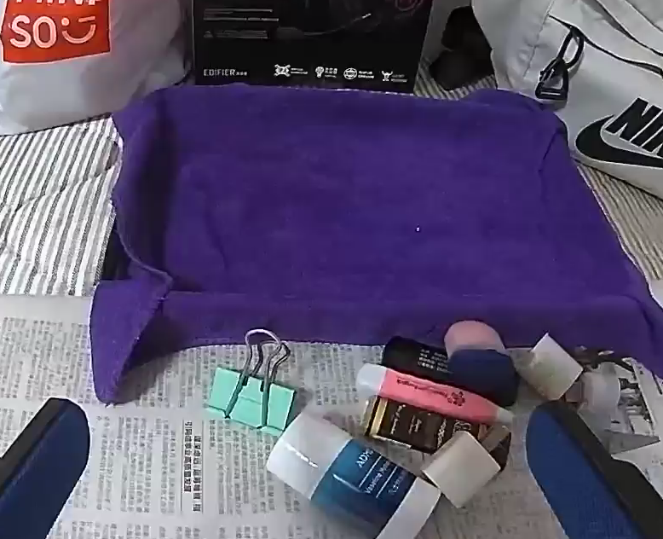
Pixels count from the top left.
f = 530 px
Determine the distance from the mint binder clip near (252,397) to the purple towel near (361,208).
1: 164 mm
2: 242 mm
1: 164 mm
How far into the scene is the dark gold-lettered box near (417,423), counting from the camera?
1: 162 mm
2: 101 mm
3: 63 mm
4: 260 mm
4: 260 mm
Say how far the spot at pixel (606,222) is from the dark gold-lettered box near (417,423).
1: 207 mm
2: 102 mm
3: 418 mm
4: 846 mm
1: 207 mm
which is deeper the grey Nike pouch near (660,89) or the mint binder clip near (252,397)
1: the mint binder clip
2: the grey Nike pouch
2: the grey Nike pouch
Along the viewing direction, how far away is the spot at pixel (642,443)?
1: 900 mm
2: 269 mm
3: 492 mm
2: 269 mm
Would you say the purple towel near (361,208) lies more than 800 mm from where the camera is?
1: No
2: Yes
1: No
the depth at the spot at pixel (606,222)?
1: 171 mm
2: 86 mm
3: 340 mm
3: 340 mm
